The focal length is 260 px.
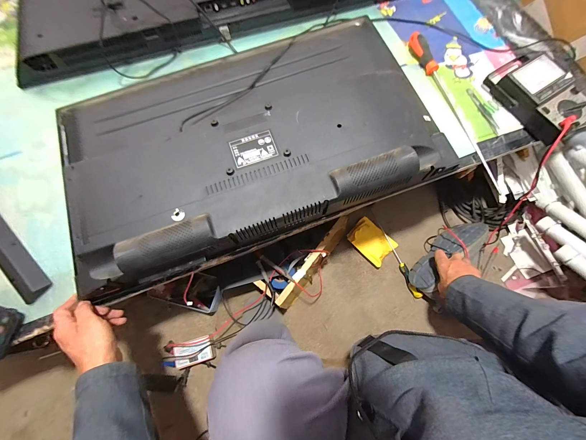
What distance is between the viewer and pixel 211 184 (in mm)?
421

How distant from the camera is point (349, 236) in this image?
28.96 inches

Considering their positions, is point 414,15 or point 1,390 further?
point 1,390

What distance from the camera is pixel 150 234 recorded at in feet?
1.266

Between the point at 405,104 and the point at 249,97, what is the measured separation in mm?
286

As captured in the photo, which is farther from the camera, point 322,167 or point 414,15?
point 414,15

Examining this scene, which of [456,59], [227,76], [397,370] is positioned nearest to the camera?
[397,370]

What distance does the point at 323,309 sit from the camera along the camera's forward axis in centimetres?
70.4

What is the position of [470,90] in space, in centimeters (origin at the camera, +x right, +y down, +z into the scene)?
(38.1, -27.8, 54.9)

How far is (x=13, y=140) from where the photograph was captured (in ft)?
1.796

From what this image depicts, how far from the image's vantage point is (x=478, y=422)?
0.676ft

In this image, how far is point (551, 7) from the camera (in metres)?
0.573

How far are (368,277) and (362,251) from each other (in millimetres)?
77

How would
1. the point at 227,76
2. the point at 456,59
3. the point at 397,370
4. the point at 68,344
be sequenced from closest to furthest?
1. the point at 397,370
2. the point at 68,344
3. the point at 227,76
4. the point at 456,59

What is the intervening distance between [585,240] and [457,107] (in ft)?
1.380

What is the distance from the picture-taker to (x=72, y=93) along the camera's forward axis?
1.912 feet

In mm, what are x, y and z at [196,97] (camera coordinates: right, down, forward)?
(-190, -242, 503)

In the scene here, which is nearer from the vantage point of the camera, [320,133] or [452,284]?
[320,133]

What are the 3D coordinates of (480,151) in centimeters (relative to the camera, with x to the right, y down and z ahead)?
(37.1, -13.6, 50.8)

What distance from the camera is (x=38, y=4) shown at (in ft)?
1.835

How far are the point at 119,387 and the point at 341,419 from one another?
302mm

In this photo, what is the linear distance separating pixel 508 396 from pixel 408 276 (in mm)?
435

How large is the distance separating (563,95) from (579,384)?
52.0 centimetres
